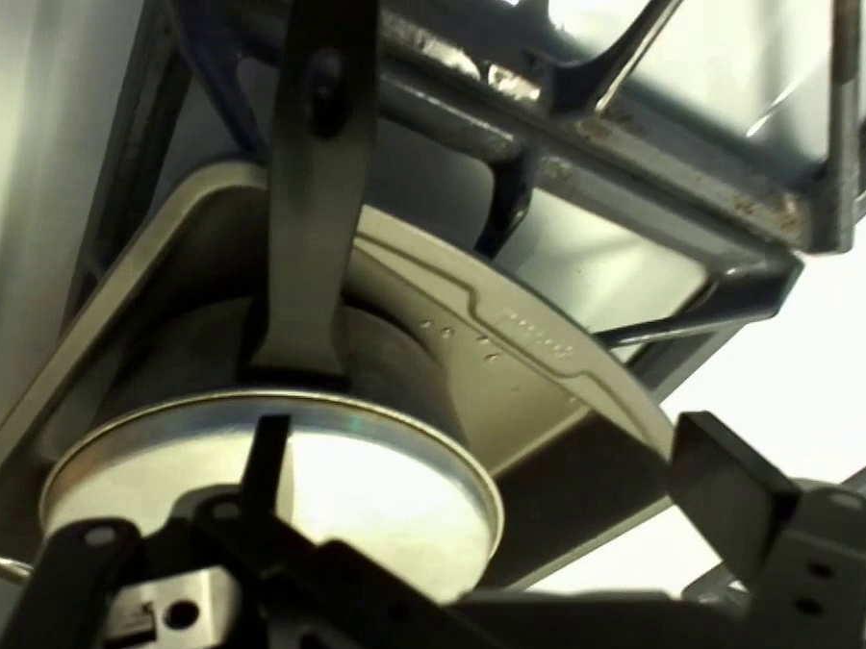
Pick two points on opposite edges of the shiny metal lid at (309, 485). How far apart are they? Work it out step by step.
Actual size ~ 14.0 cm
Edges: (74, 447), (503, 517)
Size in the image = sqrt((503 - 74)**2 + (517 - 447)**2) = 435 px
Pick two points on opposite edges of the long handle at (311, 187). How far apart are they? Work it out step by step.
Actual size ~ 2.1 cm
Edges: (268, 184), (363, 192)
Size in the image = sqrt((363 - 268)**2 + (192 - 184)**2) = 95 px
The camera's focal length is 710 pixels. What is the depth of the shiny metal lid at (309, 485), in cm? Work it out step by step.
Distance = focal length * actual size / size in the image = 710 * 14.0 / 435 = 22.9 cm
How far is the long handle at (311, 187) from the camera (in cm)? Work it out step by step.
Distance = focal length * actual size / size in the image = 710 * 2.1 / 95 = 15.7 cm
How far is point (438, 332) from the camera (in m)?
0.260
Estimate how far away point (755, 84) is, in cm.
25.6
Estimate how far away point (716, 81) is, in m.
0.255
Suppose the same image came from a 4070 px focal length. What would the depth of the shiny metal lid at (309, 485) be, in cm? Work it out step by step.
Distance = focal length * actual size / size in the image = 4070 * 14.0 / 435 = 131.0 cm
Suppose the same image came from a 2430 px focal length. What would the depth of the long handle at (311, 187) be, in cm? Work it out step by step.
Distance = focal length * actual size / size in the image = 2430 * 2.1 / 95 = 53.7 cm
